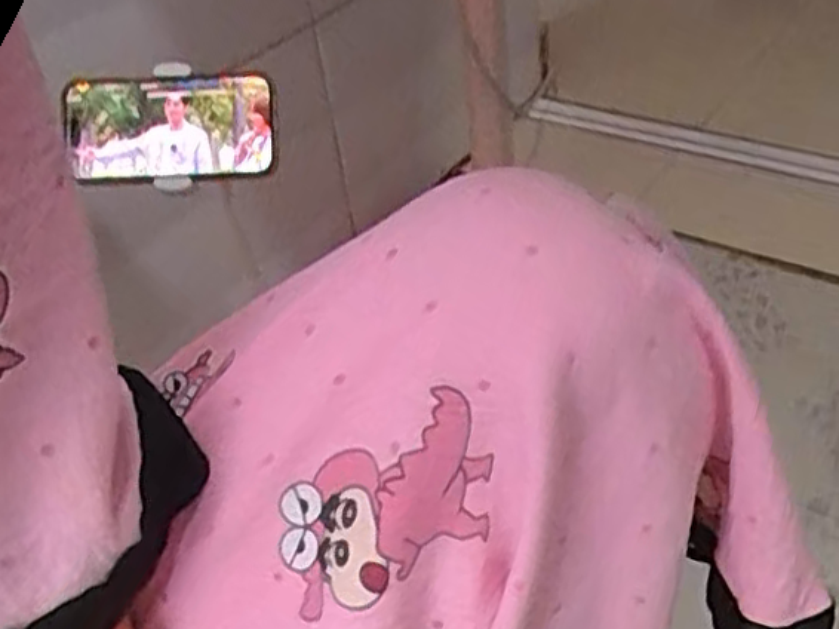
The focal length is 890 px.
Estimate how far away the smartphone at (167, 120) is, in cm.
59.2
